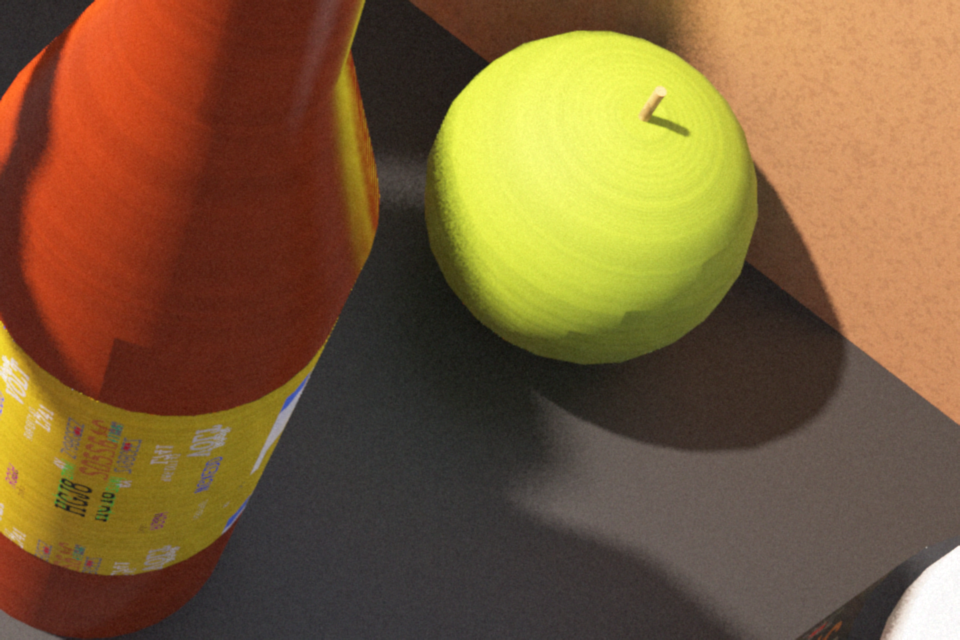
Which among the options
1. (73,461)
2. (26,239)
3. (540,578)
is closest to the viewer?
(26,239)

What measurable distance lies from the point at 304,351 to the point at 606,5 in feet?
0.60

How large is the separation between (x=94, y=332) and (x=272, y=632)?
146 mm

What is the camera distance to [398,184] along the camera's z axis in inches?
18.54

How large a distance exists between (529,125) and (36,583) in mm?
138

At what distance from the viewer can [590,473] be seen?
450mm

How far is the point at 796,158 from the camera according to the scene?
1.490 feet

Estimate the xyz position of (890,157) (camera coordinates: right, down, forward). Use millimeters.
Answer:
(92, -37, 436)

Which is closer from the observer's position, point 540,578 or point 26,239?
point 26,239

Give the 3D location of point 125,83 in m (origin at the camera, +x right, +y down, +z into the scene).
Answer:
(-0.047, -0.031, 0.256)

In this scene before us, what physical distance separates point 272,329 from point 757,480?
8.08 inches

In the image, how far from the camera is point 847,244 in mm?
464

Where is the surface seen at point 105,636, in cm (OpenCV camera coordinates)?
(-7.7, 6.5, 40.0)

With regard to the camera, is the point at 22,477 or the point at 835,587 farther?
the point at 835,587

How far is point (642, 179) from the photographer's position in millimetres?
407

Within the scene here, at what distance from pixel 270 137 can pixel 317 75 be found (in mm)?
12

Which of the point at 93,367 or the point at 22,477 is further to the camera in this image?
the point at 22,477

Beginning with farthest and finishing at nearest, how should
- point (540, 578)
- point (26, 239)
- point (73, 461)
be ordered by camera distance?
point (540, 578), point (73, 461), point (26, 239)

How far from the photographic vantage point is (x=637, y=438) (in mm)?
458

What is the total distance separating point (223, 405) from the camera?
30.3cm

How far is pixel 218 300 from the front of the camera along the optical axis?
0.905 feet

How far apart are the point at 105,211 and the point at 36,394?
5.2cm

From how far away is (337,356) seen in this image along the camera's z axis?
445 mm
